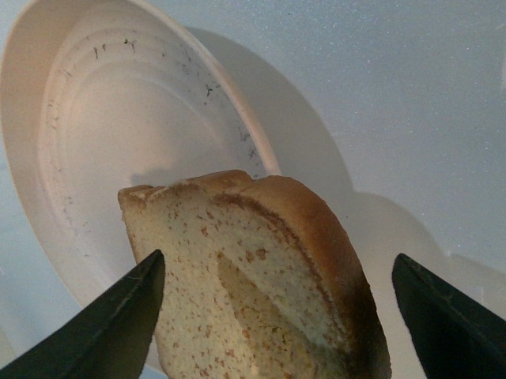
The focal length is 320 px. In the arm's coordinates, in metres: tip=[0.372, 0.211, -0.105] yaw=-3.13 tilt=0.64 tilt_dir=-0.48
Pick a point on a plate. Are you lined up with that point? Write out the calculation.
Plate: pixel (116, 102)
Where the gripper would land if it went straight down: (277, 263)
Offset right in the image ≈ -0.123 m
Offset up in the image ≈ 0.052 m
Image right, in the arm's axes = (cos(yaw), sin(yaw)) = (cos(-3.13), sin(-3.13)) = (-1.000, -0.012)
Image up, in the arm's axes = (-sin(yaw), cos(yaw)) = (0.012, -1.000)
Move = offset right × image right + offset up × image up = -0.123 × (-1.000, -0.012) + 0.052 × (0.012, -1.000) = (0.124, -0.051) m
New position = tip + move = (0.372, 0.211) + (0.124, -0.051) = (0.496, 0.160) m
Length of the move = √(0.124² + (-0.051)²) = 0.134 m
Lined up (within 0.02 m)? 0.134 ≥ 0.02, so no
